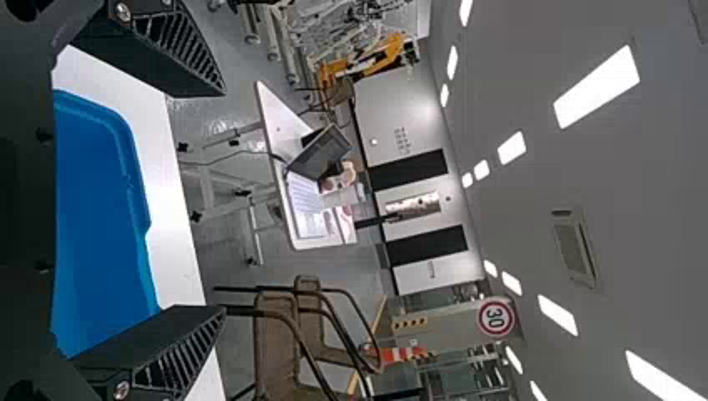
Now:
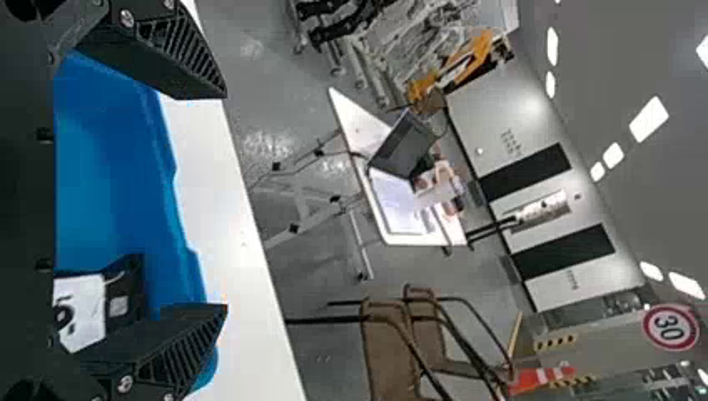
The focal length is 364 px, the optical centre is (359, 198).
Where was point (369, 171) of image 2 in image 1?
[287, 174]
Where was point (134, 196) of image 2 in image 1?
[101, 248]
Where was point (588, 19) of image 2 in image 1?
[485, 50]
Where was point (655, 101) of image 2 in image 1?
[518, 135]
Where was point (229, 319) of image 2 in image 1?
hidden
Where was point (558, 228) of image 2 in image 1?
[428, 223]
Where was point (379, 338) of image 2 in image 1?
[270, 331]
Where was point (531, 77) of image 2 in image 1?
[430, 84]
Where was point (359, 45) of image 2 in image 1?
[278, 15]
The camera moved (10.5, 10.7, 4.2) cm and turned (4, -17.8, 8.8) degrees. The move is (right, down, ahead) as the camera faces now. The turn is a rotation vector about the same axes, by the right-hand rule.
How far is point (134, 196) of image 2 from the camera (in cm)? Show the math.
Same point in image 1: (101, 248)
Lens distortion: small
With the camera's turn undone = (101, 248) rotated by (-4, 17.8, -8.8) degrees = (252, 291)
Disparity in x = 252 - 134 = 118 px
Pixels from centre = 252 - 359 = -107 px
Depth = (focal length × move right - pixels from centre × move ahead) / disparity = (364 × 10.5 - (-107) × 4.2) / 118 = (3822 - (-449.4)) / 118 = 4271.4 / 118 = 36.2 cm
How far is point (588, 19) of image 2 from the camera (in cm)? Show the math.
Same point in image 1: (485, 50)
Lens distortion: small
With the camera's turn undone = (485, 50) rotated by (-4, 17.8, -8.8) degrees = (597, 28)
Disparity in x = 597 - 588 = 9 px, too small to triangulate
Depth by eye ≈ 455.4 cm
